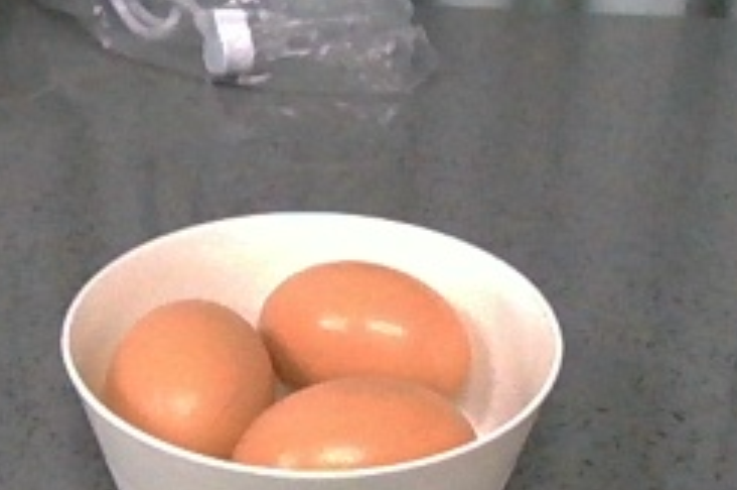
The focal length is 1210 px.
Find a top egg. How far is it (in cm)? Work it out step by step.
Pixel: (342, 322)
Endpoints: (260, 319), (465, 331)
Apparent size = sqrt((465 - 260)^2 + (331 - 319)^2) = 205 px
True size: about 5.4 cm
Depth = focal length * true size / apparent size = 1210 * 5.4 / 205 = 31.9 cm
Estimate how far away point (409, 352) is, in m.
0.303
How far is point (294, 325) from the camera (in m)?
0.313
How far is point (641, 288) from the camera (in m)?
0.403
